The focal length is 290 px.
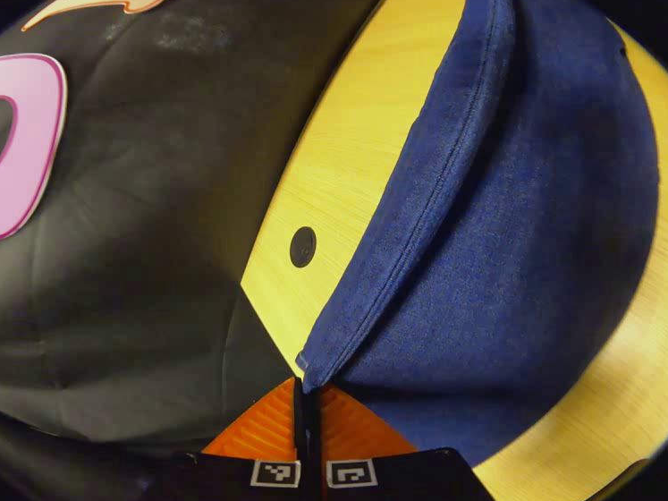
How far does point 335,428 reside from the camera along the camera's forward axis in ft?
0.279

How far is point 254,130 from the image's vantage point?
0.401 meters

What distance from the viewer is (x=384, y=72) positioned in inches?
13.27

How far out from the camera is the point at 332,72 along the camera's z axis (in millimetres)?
444

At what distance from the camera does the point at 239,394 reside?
1.689 ft

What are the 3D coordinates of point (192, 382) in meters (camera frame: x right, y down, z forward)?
(-0.282, 0.301, 0.468)

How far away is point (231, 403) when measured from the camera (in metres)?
0.502

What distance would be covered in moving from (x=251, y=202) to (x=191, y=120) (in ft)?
0.623

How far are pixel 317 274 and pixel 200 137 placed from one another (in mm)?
273

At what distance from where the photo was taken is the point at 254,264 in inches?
19.24

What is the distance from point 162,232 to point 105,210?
0.317ft

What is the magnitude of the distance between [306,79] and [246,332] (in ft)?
1.839

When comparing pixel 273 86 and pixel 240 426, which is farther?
pixel 273 86

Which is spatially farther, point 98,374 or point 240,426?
point 98,374

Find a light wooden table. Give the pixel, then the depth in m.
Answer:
(359, 134), 0.349 m

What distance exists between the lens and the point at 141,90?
0.249 meters

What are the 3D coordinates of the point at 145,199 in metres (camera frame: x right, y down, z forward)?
(-0.256, -0.084, 0.326)

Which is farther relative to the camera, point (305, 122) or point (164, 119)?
point (305, 122)
